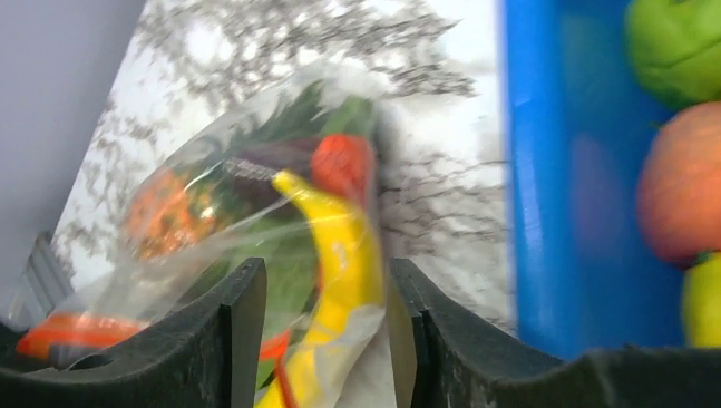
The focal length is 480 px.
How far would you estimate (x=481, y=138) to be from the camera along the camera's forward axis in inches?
11.68

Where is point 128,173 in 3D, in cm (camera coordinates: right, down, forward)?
(-28.2, -3.7, 57.9)

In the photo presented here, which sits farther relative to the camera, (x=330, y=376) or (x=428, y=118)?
(x=428, y=118)

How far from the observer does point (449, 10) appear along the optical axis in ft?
1.093

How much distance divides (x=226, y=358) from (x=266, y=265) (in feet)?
0.554

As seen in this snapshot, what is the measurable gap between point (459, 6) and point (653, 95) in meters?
0.165

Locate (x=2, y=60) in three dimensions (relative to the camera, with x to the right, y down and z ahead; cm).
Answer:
(-46.1, -18.5, 60.6)

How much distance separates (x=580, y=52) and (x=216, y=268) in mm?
212

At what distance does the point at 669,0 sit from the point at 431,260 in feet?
0.579

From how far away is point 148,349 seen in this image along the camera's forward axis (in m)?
0.078

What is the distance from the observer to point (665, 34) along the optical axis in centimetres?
18.5

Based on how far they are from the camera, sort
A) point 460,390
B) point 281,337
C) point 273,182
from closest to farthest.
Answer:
point 460,390 → point 281,337 → point 273,182

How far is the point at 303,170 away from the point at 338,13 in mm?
191

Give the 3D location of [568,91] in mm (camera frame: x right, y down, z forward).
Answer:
(64, -34, 150)

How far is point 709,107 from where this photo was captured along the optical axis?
0.575ft

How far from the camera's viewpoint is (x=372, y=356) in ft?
1.023

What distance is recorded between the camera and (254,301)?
0.129 metres

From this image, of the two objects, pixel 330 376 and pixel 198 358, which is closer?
pixel 198 358

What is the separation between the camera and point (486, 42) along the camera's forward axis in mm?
309

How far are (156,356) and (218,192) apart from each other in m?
0.237

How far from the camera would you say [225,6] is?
0.521m

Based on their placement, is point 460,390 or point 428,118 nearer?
point 460,390

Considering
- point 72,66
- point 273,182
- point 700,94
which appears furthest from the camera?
point 72,66
